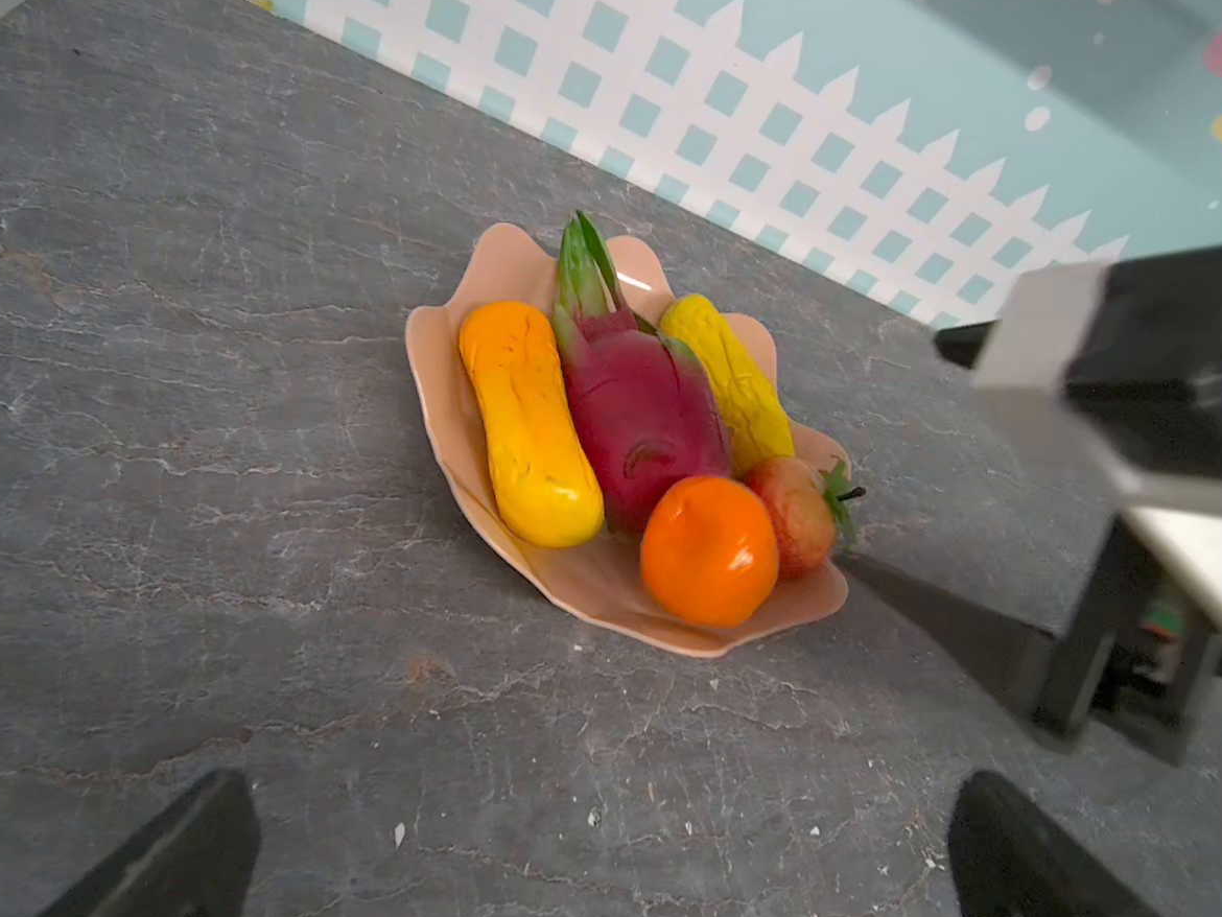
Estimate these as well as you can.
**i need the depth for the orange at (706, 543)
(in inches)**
11.3 in

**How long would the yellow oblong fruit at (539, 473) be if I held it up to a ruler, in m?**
0.117 m

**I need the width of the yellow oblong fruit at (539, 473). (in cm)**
3.9 cm

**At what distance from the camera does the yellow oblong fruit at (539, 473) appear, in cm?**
30.8 cm

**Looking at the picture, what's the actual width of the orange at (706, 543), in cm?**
5.7 cm

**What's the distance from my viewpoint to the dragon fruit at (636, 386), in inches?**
13.4 in

